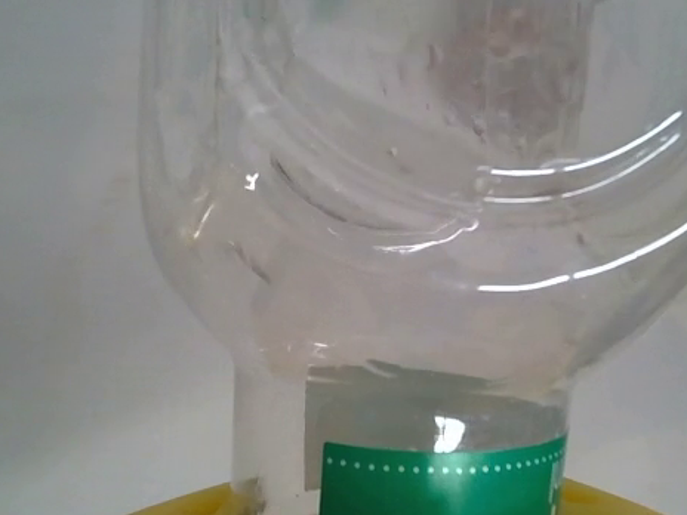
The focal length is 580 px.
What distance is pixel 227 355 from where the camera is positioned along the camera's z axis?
0.235 metres

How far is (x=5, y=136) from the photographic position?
9.07 inches

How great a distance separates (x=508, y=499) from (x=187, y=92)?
260 mm

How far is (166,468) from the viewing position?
0.205 meters

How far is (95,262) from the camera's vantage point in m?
0.226

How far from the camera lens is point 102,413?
0.667ft

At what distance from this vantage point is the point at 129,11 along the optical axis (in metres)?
0.287

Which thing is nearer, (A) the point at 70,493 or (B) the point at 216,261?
(A) the point at 70,493

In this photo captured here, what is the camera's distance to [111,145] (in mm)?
251

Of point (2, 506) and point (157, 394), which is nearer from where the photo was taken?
point (2, 506)

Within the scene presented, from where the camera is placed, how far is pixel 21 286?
209 mm

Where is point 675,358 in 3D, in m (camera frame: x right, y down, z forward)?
(0.235, 0.072, 0.394)

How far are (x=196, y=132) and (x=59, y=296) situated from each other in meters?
0.099

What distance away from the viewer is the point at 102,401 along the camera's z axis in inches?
8.08

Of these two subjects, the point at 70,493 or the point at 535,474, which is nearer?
the point at 535,474

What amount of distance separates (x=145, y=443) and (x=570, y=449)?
222 millimetres

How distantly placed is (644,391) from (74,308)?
33.4 centimetres

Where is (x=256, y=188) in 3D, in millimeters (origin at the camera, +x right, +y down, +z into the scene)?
(-39, -31, 271)

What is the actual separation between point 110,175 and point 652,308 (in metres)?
0.350

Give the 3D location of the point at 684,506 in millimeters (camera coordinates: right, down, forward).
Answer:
(208, 152, 332)

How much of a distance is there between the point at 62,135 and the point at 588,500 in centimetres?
23.7

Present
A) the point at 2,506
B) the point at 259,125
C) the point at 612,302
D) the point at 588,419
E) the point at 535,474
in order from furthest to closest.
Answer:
the point at 612,302
the point at 588,419
the point at 259,125
the point at 2,506
the point at 535,474

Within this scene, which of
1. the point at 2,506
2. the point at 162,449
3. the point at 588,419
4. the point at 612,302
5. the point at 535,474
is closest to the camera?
the point at 535,474
